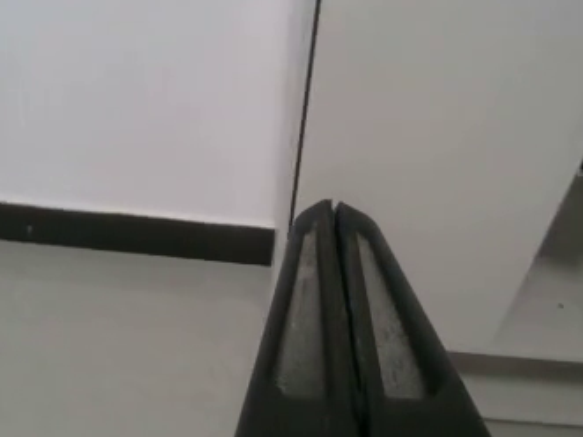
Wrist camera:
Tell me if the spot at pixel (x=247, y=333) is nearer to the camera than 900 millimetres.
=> Yes.
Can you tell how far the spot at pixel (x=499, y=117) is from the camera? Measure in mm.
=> 349 millimetres.
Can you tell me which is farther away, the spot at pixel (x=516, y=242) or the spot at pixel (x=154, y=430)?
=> The spot at pixel (x=154, y=430).
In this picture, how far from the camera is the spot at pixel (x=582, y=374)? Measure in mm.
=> 571 millimetres.
